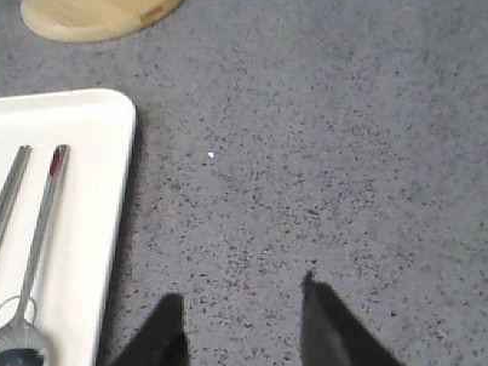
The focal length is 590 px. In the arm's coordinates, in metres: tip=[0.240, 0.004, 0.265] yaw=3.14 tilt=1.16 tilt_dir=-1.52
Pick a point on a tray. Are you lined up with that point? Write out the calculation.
Tray: pixel (98, 207)
Spot straight below the gripper: below the picture
Gap right in the picture ~ -0.105 m
Gap up in the picture ~ 0.178 m
Picture right, in the arm's axes = (cos(yaw), sin(yaw)) = (cos(3.14), sin(3.14)) = (-1.000, 0.002)
Picture up, in the arm's axes = (-sin(yaw), cos(yaw)) = (-0.002, -1.000)
Move = gap right * picture right + gap up * picture up = -0.105 * (-1.000, 0.002) + 0.178 * (-0.002, -1.000) = (0.105, -0.178) m
Goal = tip + move = (0.240, 0.004) + (0.105, -0.178) = (0.345, -0.174) m
Length of the move = sqrt(0.105**2 + (-0.178)**2) = 0.207 m
Lined up (within 0.02 m)? 0.207 >= 0.02, so no
